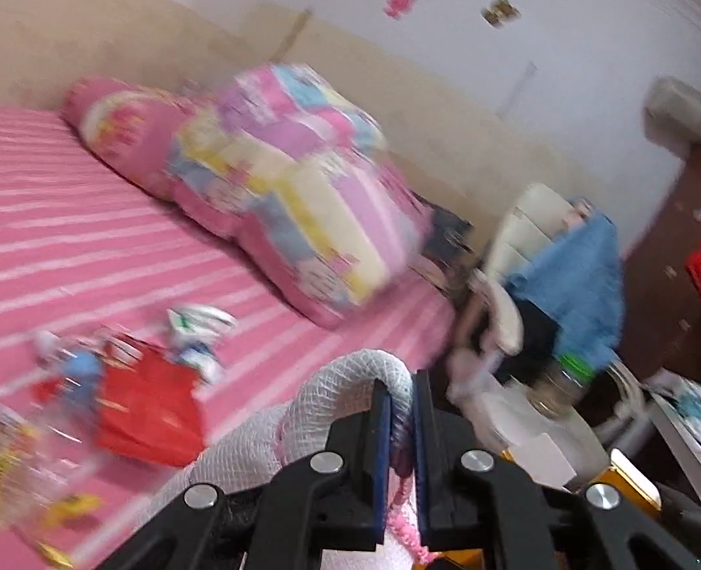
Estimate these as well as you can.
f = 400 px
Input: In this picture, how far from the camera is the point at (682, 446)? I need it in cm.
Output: around 68.9 cm
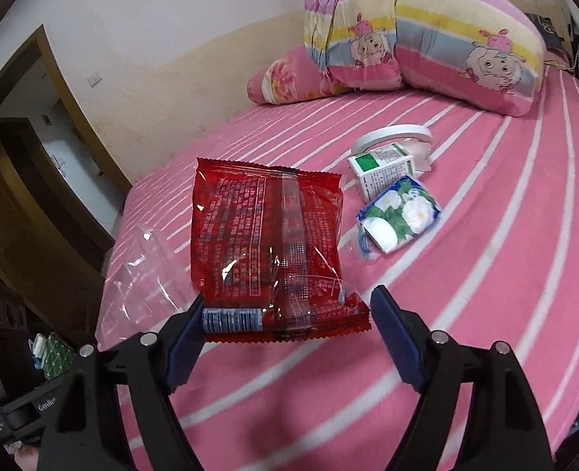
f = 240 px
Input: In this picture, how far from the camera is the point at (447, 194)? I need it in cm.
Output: around 21.7 cm
